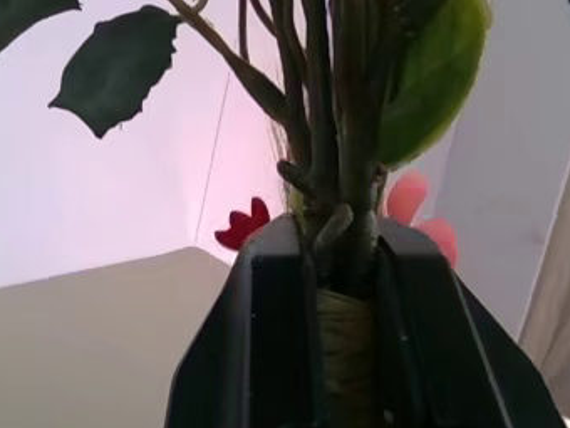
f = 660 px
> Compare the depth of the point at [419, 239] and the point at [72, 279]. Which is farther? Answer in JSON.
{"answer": "point at [72, 279]"}
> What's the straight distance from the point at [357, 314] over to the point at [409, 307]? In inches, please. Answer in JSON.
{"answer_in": 0.5}
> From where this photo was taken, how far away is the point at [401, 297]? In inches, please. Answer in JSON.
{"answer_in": 3.0}
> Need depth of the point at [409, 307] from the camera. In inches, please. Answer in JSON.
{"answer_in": 2.9}
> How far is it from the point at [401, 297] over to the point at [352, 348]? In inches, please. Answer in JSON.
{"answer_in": 0.4}
